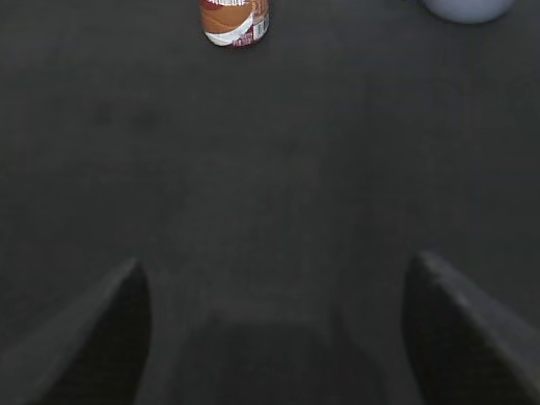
Report the depth value at the surface at column 389, row 179. Give it in millimetres. No need to be exact. Format: JSON Answer: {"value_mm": 325}
Work out how far the surface at column 440, row 308 is from the surface at column 284, row 145. Give it in millimetres. No need to be exact. Format: JSON Answer: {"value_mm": 256}
If you measured straight from the surface at column 316, row 64 to the surface at column 154, row 7 with a ruler, what would you get in millimetres? No need to be exact. Format: JSON Answer: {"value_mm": 157}
Camera-to-surface at column 369, row 198 range in millimetres? No need to be exact. Format: JSON Answer: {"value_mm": 317}
Could you work out the distance between the surface at column 389, row 179 and the surface at column 369, row 198 in millimetres? No need to be exact. Format: JSON Answer: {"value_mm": 21}
Seen from the camera, which is farther off, the surface at column 284, row 145 or the surface at column 170, row 48? Format: JSON Answer: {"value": "surface at column 170, row 48"}
